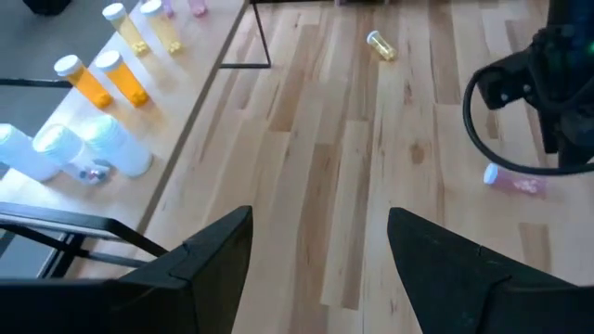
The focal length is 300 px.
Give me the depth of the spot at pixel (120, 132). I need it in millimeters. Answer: 272 mm
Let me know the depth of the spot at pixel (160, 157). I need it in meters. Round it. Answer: 0.32 m
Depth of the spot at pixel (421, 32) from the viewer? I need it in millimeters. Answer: 570 mm
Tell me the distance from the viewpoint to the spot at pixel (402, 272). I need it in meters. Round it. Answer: 0.09 m
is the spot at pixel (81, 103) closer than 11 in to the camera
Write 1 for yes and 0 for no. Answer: 0
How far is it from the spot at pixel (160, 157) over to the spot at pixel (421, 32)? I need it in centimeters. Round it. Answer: 52 cm
